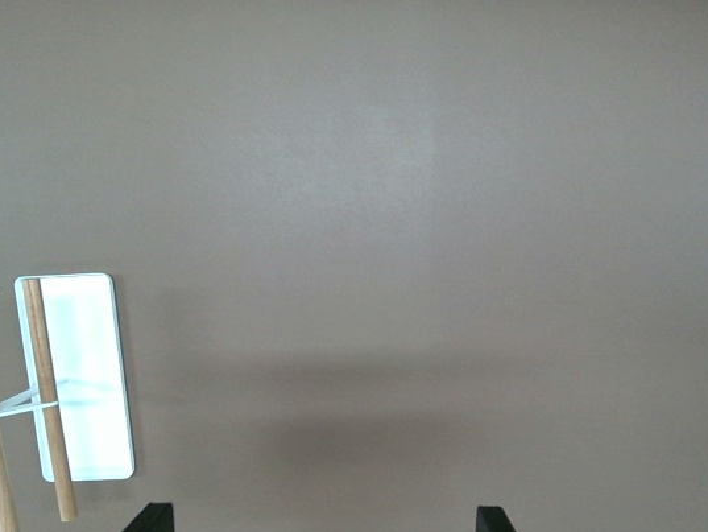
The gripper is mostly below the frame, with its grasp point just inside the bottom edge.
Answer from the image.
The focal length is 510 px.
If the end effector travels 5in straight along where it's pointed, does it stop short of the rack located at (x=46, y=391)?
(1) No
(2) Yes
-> (2) Yes
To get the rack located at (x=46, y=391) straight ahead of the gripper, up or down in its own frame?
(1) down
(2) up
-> (1) down
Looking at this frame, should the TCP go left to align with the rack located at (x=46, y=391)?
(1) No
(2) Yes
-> (2) Yes
